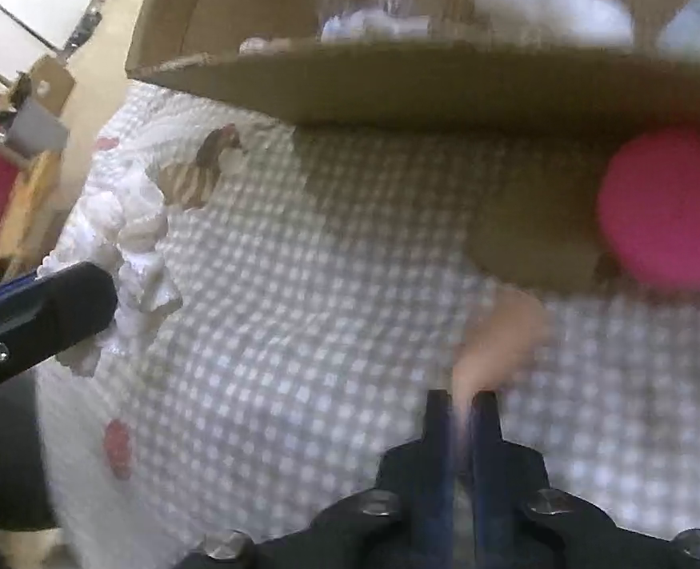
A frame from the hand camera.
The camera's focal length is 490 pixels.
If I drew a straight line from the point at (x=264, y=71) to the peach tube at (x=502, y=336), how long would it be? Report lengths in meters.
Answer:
0.098m
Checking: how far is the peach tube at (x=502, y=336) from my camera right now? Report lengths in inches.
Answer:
4.8in
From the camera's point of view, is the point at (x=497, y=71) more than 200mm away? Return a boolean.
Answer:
false
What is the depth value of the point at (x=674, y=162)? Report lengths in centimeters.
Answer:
10.2cm
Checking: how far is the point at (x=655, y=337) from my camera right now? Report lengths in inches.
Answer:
4.6in
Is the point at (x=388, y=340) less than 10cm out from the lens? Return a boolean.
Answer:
false
